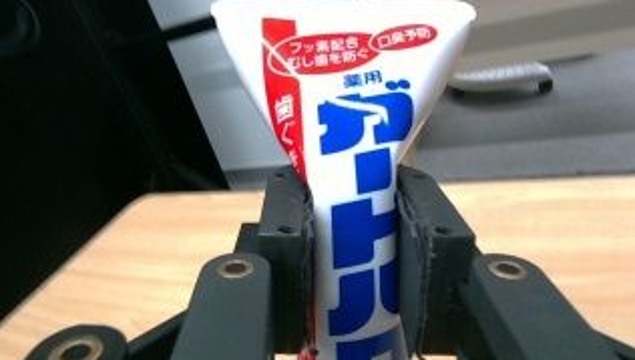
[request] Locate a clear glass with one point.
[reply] This image doesn't seem to have a clear glass in it.
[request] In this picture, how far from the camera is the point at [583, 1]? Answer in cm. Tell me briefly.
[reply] Around 104.8 centimetres.
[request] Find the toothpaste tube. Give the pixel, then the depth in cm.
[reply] [352, 133], 9.0 centimetres
